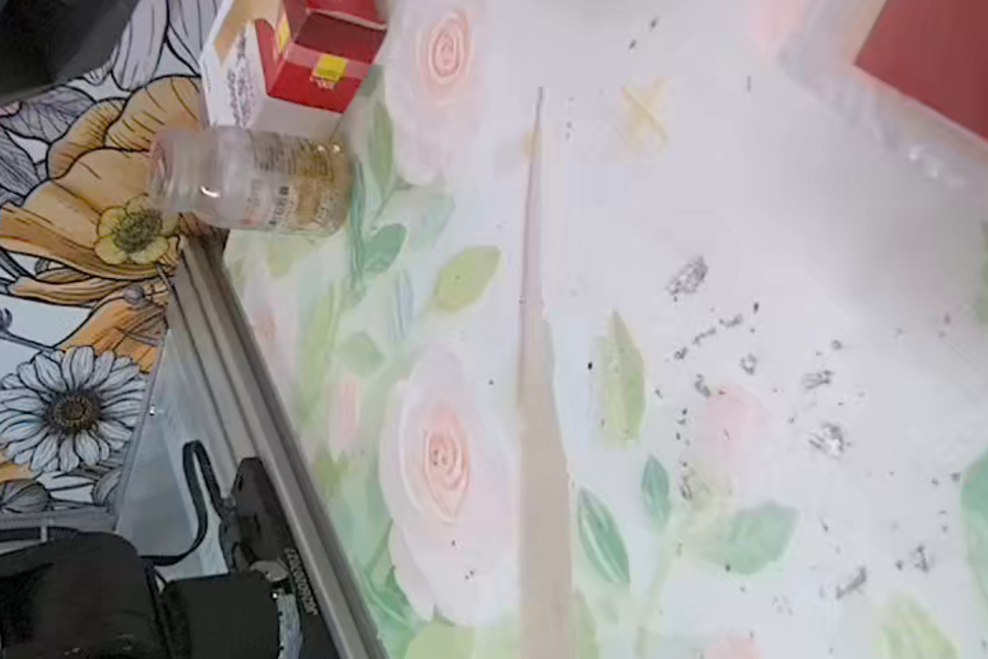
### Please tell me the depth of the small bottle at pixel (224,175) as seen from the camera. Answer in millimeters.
458 mm or so.

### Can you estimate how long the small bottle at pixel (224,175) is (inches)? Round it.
Around 4 in long.

